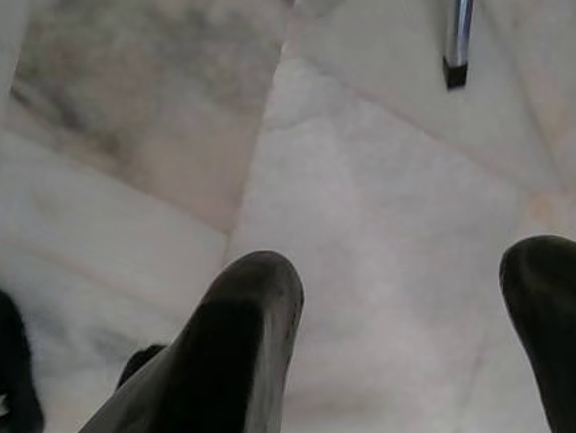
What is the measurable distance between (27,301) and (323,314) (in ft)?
1.17

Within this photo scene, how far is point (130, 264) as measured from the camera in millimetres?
647

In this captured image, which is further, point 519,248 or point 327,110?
point 327,110

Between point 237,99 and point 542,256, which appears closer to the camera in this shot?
point 542,256

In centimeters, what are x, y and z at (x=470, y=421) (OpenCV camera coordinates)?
(22.0, 24.7, 61.8)

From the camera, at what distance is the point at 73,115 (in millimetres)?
659

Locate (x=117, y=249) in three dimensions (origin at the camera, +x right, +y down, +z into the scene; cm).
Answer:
(-20.2, 4.0, 64.9)

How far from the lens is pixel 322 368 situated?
63.1cm

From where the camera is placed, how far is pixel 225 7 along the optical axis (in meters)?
0.65

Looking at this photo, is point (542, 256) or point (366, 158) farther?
point (366, 158)

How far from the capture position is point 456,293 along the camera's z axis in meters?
0.62

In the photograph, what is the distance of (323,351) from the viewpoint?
2.069ft

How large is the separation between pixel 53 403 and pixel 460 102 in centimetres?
60.5

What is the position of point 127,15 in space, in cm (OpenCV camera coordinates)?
(-18.9, -23.8, 65.9)

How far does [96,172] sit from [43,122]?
88 millimetres

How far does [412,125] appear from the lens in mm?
628

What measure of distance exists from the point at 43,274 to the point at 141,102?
9.34 inches

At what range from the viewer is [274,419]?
0.252 feet

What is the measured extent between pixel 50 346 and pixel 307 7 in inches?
19.97

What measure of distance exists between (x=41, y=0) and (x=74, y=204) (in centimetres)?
24.7

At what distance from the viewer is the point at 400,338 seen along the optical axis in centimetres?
62.4
